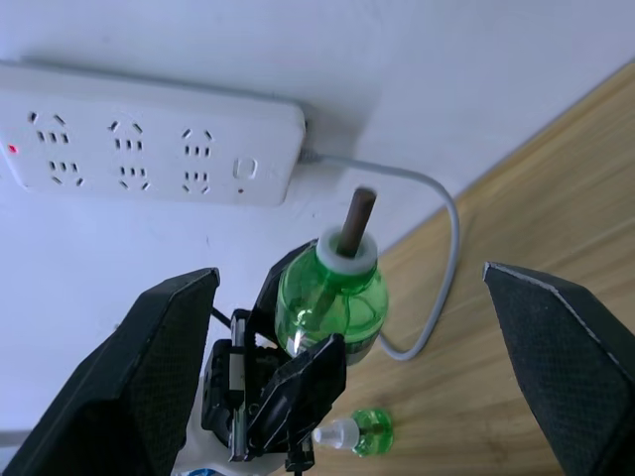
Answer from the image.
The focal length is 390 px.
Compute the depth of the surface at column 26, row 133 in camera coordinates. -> The camera's distance to the surface at column 26, row 133 comes out to 234 mm.
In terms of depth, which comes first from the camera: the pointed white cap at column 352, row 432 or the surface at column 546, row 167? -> Of the pointed white cap at column 352, row 432 and the surface at column 546, row 167, the lower depth value goes to the surface at column 546, row 167.
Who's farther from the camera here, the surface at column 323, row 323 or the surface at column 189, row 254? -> Between the surface at column 323, row 323 and the surface at column 189, row 254, the more distant from the lens is the surface at column 189, row 254.
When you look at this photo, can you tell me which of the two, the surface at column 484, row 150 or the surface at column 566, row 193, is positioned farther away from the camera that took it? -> Of the surface at column 484, row 150 and the surface at column 566, row 193, the camera is farther from the surface at column 484, row 150.
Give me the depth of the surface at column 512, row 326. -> Looking through the camera, the surface at column 512, row 326 is about 91 mm away.
